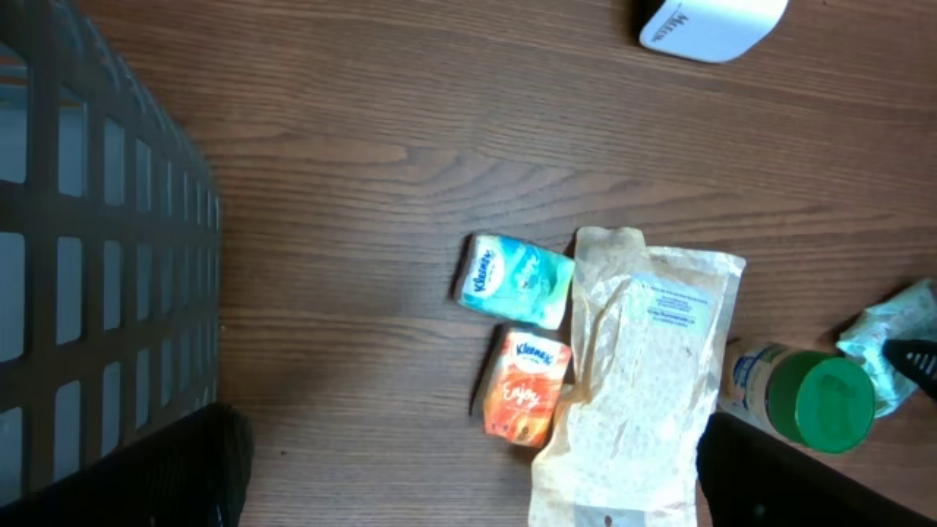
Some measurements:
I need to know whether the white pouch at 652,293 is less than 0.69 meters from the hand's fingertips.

Yes

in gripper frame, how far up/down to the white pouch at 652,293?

You'd move 0.095 meters down.

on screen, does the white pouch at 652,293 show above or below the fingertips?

In the shot, the white pouch at 652,293 is above the fingertips.

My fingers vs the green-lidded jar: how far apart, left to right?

Roughly 0.217 meters to the right.

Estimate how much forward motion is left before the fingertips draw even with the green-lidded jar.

0.175 meters along the approach axis.

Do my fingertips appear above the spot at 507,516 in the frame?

Yes.

